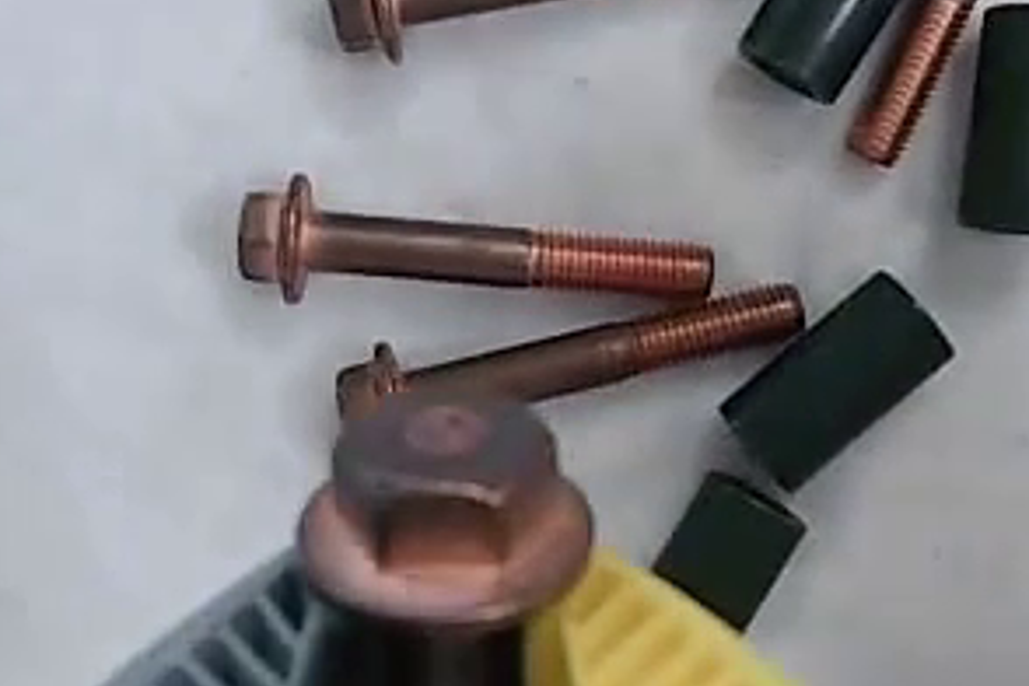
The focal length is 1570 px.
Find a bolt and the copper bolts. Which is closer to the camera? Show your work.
Bolt: at (435, 537), depth: about 11.1 cm
Copper bolts: at (481, 250), depth: about 25.6 cm
Depths: 11.1 < 25.6
Closer: bolt
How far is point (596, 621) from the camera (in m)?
0.11
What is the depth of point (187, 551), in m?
0.27
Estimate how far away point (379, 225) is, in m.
0.26
